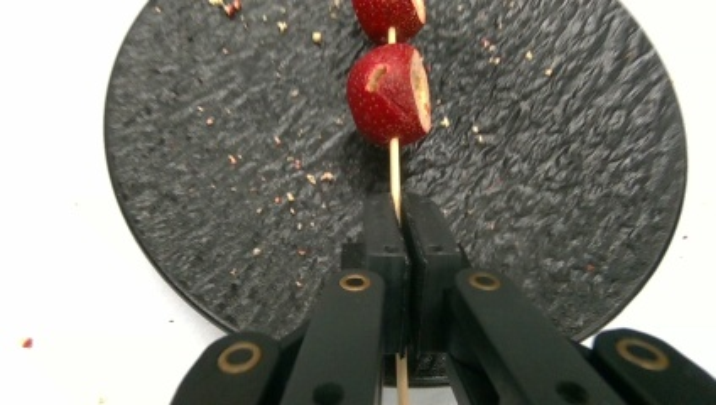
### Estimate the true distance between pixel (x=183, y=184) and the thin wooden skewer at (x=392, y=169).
6.9 centimeters.

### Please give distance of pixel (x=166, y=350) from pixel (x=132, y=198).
5.0 centimeters.

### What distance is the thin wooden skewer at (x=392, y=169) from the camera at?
10.8 centimeters.

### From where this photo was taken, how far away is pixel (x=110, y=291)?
12.3 centimeters.

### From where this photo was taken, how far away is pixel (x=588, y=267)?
11.4 centimeters.

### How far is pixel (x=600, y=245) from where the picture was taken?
11.8 centimeters.

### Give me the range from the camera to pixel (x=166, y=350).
11.7 centimeters.

